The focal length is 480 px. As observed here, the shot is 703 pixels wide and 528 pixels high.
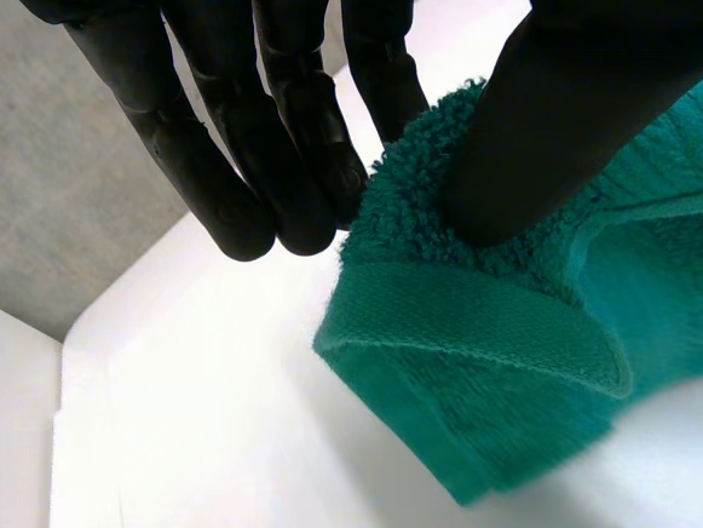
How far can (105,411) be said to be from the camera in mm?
443

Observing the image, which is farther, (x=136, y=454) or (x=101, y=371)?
(x=101, y=371)

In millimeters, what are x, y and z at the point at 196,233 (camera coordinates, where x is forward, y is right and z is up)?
(586, -190, 38)

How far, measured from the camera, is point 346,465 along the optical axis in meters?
0.27

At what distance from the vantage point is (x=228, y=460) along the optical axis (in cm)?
31.8

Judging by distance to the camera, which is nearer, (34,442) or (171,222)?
(34,442)

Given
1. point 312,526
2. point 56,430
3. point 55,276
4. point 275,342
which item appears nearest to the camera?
point 312,526

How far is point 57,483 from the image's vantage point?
0.41m

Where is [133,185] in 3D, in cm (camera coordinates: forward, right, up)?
(60.8, -27.8, 10.0)

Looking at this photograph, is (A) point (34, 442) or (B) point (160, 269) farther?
(B) point (160, 269)

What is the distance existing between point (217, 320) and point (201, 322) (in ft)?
0.08

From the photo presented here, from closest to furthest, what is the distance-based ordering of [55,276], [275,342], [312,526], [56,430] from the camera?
1. [312,526]
2. [275,342]
3. [56,430]
4. [55,276]

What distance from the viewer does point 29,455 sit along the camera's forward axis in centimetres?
42.8

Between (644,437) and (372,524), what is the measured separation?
5.21 inches

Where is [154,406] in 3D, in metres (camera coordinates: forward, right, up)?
(0.404, -0.167, -0.121)

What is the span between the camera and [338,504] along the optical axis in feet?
0.83

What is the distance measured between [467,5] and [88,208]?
0.53 meters

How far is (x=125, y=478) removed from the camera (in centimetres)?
36.5

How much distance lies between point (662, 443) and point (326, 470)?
168 millimetres

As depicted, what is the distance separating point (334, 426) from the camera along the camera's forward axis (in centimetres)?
28.7

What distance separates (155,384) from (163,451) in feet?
0.26

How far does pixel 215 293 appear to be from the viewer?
0.46m

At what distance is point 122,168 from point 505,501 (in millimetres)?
568
